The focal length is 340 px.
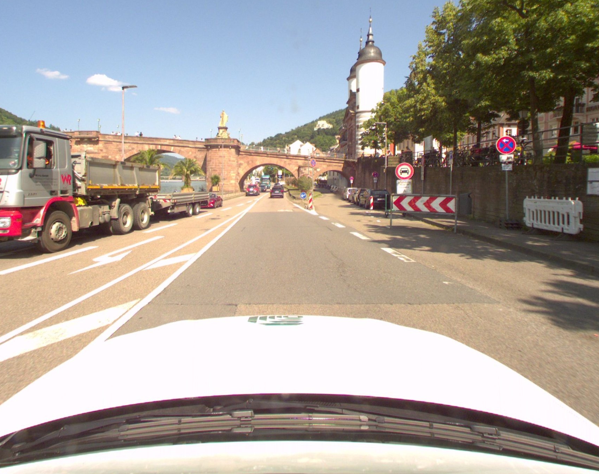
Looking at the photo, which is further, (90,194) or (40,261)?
(90,194)

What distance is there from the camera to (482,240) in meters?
10.2

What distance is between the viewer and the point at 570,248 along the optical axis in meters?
8.06

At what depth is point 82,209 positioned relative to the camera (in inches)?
362

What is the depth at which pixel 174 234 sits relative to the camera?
1135cm

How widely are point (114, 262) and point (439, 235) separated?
9.07m

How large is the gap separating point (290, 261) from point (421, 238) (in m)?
5.04

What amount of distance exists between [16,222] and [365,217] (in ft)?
45.3

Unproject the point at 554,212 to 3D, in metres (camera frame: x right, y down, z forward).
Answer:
(6.78, -0.70, 9.75)

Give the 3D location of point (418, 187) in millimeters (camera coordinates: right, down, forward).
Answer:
(7577, -3178, 22383)

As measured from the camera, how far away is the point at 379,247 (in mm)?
8772

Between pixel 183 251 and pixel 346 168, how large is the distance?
5854 centimetres

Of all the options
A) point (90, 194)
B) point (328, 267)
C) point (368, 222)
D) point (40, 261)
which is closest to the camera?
point (328, 267)

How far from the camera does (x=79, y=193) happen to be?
29.8ft

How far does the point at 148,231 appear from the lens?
12.3 m

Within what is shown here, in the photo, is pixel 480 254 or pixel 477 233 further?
pixel 477 233

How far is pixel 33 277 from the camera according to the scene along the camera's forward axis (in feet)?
19.0

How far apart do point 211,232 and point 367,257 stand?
624 centimetres

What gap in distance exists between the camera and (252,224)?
14.3 meters

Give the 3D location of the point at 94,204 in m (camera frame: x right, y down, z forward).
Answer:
(-6.93, -1.05, 10.82)

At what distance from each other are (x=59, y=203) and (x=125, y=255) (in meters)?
3.02

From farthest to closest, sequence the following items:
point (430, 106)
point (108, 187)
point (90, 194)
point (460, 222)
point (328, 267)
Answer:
point (430, 106) > point (460, 222) > point (108, 187) > point (90, 194) > point (328, 267)

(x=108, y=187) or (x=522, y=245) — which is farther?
(x=108, y=187)
